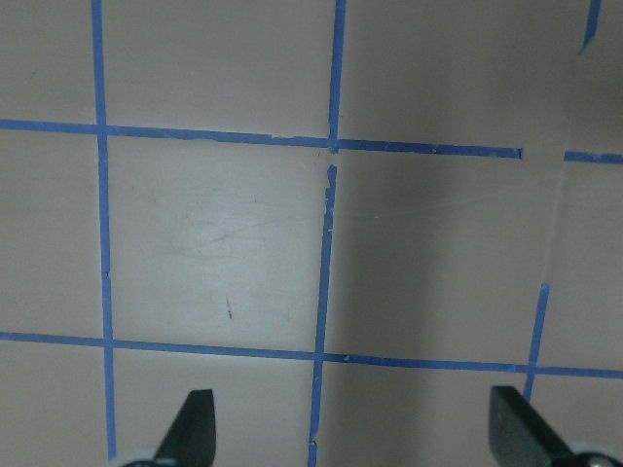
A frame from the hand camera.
(1) From this vantage point, how far off is the spot at (120, 208)? Answer in a sentence.
Solution: Seen from the camera, the spot at (120, 208) lies at a depth of 48 cm.
(2) Is the spot at (190, 434) less than 8.3 cm away from where the picture was taken? Return a boolean.
Solution: False
(3) Which has the larger depth value, the spot at (100, 424) or the spot at (318, 69)? Answer in a sentence.
Solution: In terms of distance to the camera, between the spot at (100, 424) and the spot at (318, 69) the larger belongs to the spot at (100, 424).
(4) How far into the scene is the spot at (409, 124), counting from the camera? Answer in a sentence.
Solution: From the lens, the spot at (409, 124) is about 46 cm away.
(5) how far is it the spot at (120, 208) to the spot at (57, 155)
Answer in a sentence.
Solution: From the spot at (120, 208) to the spot at (57, 155) it is 8 cm.
